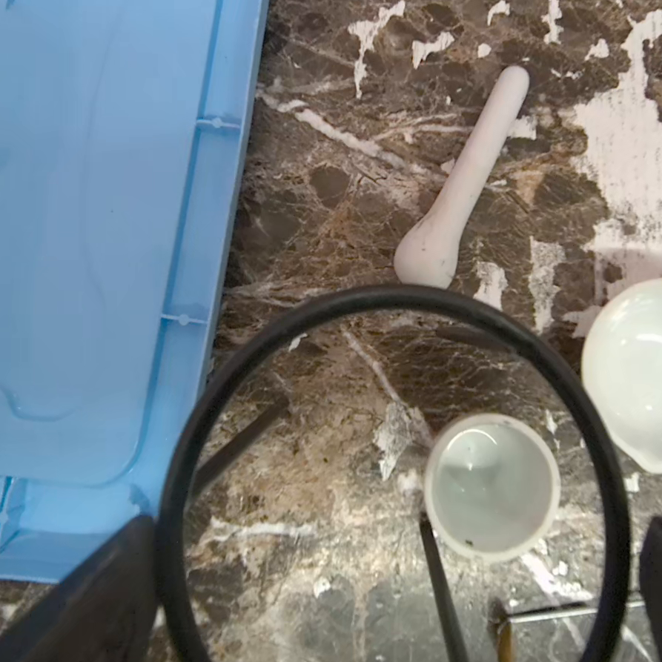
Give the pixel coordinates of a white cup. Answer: (493,485)
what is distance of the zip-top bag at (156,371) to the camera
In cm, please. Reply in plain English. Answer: No zip-top bag in view, so I can't say.
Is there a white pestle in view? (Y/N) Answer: Y
